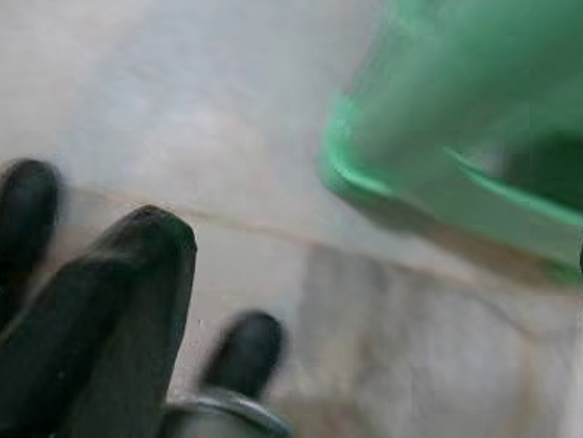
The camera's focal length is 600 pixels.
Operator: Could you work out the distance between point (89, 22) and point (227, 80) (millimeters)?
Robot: 162mm
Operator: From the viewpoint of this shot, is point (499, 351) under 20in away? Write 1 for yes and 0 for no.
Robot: 0
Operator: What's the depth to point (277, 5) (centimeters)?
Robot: 65.8cm
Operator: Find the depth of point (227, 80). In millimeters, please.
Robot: 660mm
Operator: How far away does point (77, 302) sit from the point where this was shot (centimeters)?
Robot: 7.1cm
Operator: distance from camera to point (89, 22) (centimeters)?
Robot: 66.3cm
